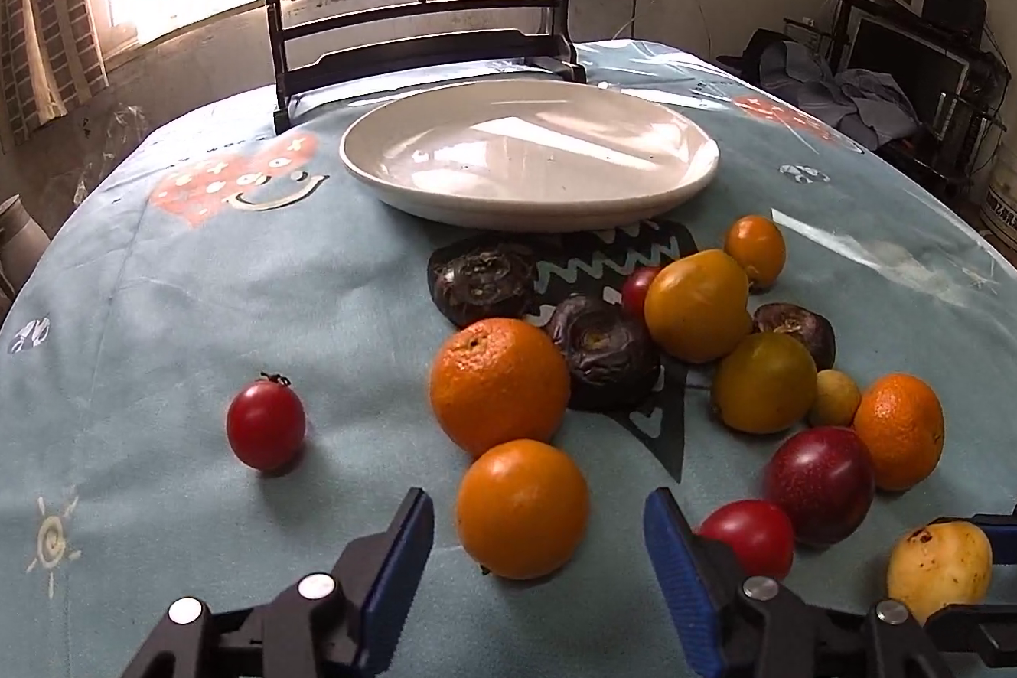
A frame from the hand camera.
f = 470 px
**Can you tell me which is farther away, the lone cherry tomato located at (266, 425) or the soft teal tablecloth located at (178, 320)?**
The soft teal tablecloth

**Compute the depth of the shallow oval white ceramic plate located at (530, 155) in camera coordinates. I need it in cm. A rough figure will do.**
Approx. 31 cm

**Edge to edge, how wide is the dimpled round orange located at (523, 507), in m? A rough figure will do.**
Approx. 0.04 m

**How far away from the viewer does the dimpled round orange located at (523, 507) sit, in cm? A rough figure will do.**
Approx. 12 cm

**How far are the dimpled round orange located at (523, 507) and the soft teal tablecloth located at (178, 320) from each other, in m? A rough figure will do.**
Approx. 0.21 m

